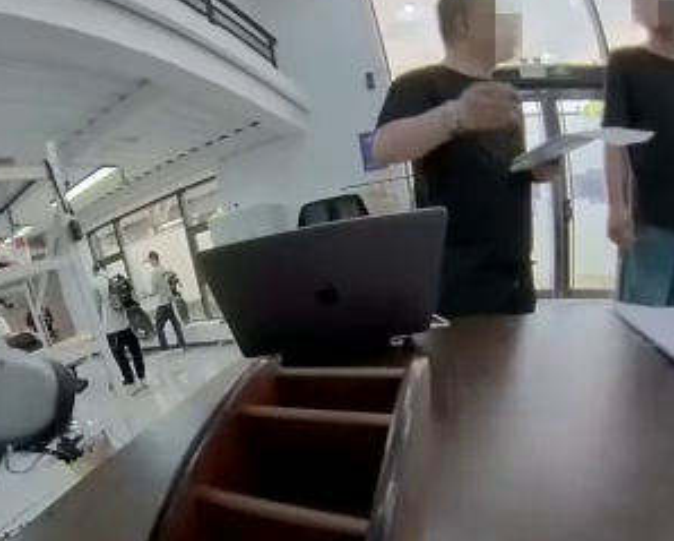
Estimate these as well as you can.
Give an estimate of the distance between point (430, 168) and point (394, 379). I need it in m. Digits only.
0.835
Report the depth value at point (152, 173). I need it in m. Digits only.
4.464
Given point (338, 261) and point (96, 139), return the one farther from the camera.
point (96, 139)
Of point (329, 193) and point (394, 379), which has the smaller depth?
point (394, 379)
Give an estimate of the distance between point (152, 173) and point (353, 320). I need it in m. Digits only.
4.924
Depth check: which is nearer the camera, point (430, 168) or point (353, 320)?
point (353, 320)
